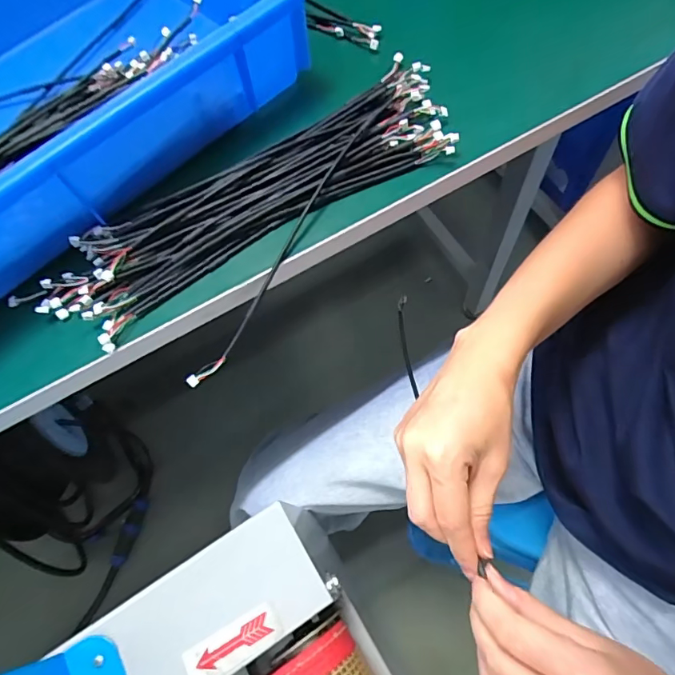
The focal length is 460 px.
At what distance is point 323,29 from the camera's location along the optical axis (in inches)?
16.23

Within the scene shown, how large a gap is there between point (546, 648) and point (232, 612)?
0.730ft

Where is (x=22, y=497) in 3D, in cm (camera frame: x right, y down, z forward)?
(-52.2, 26.5, 76.1)

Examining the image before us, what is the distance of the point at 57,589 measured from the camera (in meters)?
0.968

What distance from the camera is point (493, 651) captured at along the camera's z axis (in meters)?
0.221

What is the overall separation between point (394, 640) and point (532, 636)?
80.8cm

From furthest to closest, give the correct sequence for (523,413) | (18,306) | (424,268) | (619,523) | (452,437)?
(424,268)
(523,413)
(619,523)
(18,306)
(452,437)

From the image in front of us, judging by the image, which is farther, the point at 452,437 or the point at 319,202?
the point at 319,202

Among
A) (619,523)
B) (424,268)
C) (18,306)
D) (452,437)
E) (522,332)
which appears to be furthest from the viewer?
(424,268)

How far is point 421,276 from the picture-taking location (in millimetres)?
1183

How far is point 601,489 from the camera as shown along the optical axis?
0.372m

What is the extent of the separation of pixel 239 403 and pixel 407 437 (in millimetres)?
929

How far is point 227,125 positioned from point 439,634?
0.965m

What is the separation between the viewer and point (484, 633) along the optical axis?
229mm

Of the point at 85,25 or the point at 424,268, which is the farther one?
the point at 424,268

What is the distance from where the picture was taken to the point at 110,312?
30.3cm

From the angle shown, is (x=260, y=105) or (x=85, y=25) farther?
(x=85, y=25)

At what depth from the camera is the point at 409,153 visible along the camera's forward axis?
332 mm

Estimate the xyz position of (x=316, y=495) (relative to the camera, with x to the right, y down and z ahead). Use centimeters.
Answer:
(-2.3, 16.9, 49.0)

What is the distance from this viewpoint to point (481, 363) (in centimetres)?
28.0

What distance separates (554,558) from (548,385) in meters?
0.195

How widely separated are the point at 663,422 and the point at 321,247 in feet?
0.890

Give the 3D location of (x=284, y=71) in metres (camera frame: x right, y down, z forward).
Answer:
(-0.042, -0.210, 0.363)
